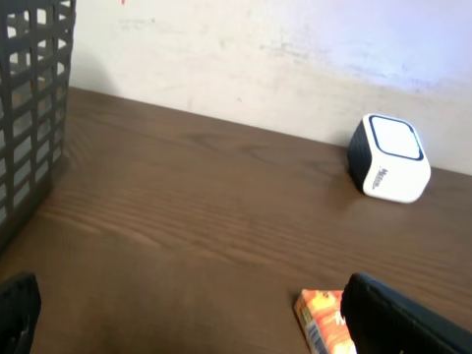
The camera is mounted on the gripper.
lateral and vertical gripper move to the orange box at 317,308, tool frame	10.4 centimetres to the right, then 13.6 centimetres down
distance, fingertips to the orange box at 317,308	20.6 centimetres
